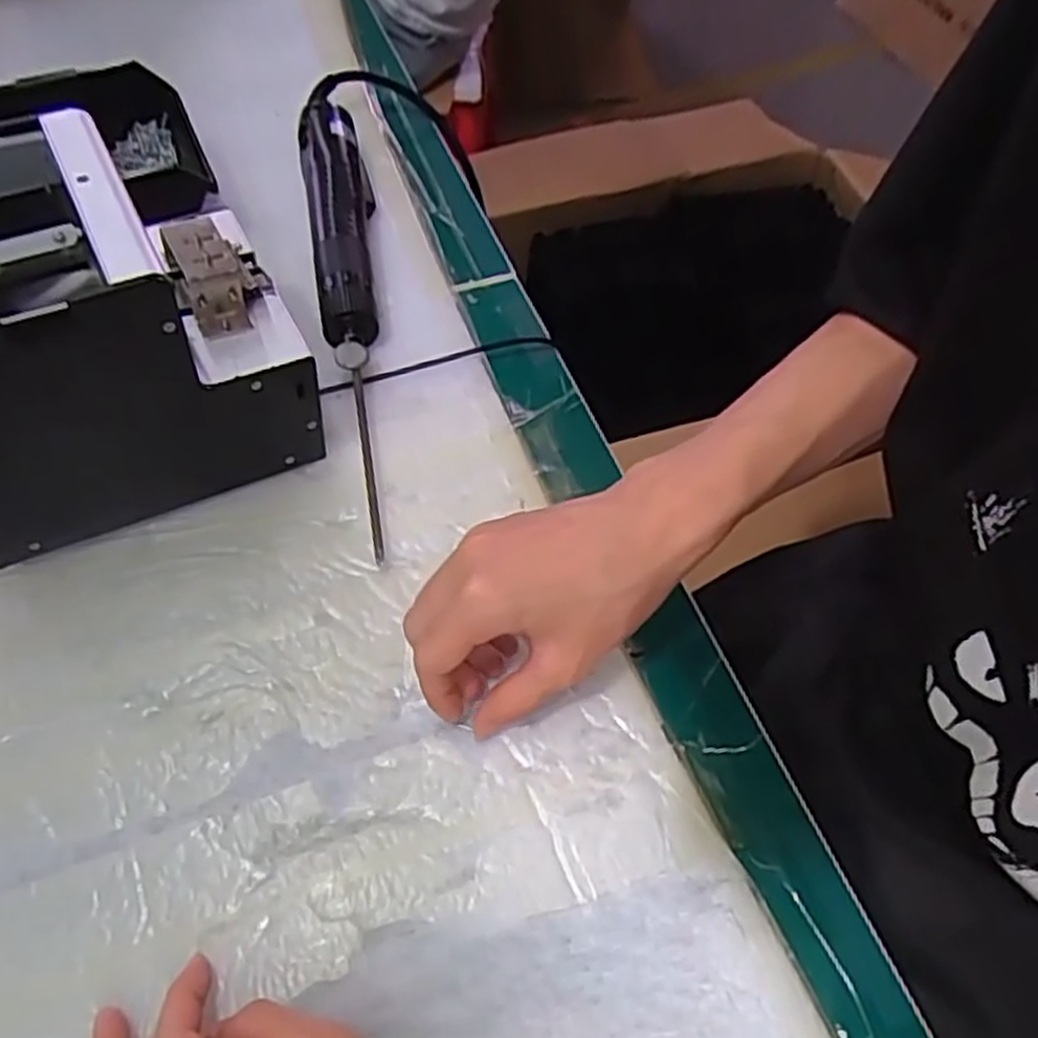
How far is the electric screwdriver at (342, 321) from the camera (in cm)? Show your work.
Opposite edges: (322, 84), (383, 563)
Actual span across the line of sight ≈ 28.9 cm
Apparent span = √((383 − 322)² + (563 − 84)²) = 483 px
Focal length ≈ 820 px
Distance = focal length × actual span / apparent span = 820 × 28.9 / 483 = 49.1 cm
